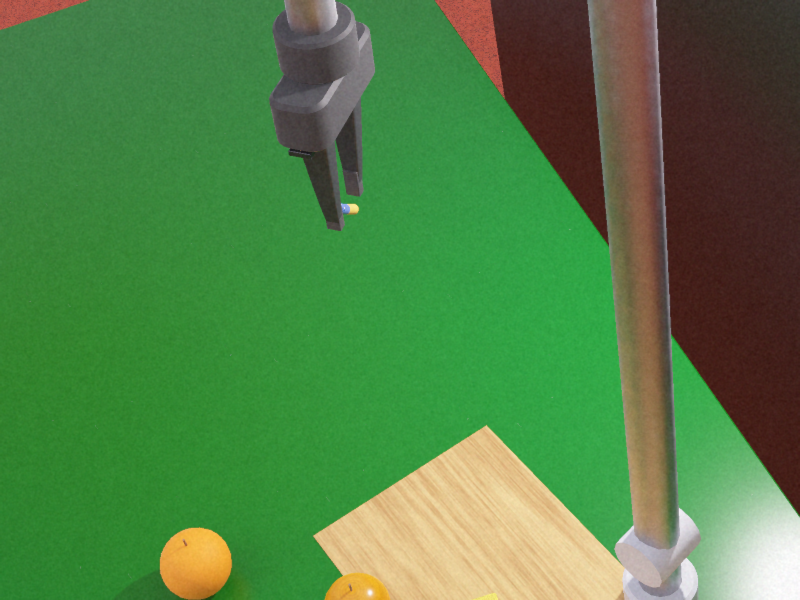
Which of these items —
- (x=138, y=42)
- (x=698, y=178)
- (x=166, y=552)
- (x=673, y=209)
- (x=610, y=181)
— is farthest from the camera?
(x=138, y=42)

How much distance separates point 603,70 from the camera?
83.3cm

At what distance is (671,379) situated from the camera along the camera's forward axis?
3.453 ft

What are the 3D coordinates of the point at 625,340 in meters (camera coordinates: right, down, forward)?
(0.173, 0.031, 1.012)

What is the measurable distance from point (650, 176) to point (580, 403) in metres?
0.629

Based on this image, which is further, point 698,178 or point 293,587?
point 698,178

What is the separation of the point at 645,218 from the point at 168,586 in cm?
70.3

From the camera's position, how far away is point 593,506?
1.386 metres

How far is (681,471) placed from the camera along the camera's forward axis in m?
1.397

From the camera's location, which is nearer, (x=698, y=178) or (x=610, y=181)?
(x=610, y=181)

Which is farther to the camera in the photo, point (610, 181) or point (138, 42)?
point (138, 42)

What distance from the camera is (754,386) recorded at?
1925 mm

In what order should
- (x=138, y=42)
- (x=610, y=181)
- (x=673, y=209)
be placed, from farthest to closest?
(x=138, y=42) > (x=673, y=209) > (x=610, y=181)

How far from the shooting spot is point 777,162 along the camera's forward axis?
1574mm

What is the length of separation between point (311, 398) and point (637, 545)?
1.616 feet

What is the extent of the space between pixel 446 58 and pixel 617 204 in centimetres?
112.2

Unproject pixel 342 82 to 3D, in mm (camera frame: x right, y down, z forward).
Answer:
(-50, -188, 1139)

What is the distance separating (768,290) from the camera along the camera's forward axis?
174.3 centimetres

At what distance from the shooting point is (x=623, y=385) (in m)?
1.060

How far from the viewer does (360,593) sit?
4.230 ft

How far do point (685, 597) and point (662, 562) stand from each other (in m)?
0.077

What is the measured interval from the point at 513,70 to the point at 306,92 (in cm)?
153.1

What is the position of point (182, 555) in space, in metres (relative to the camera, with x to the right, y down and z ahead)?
(-0.223, 0.262, 1.352)
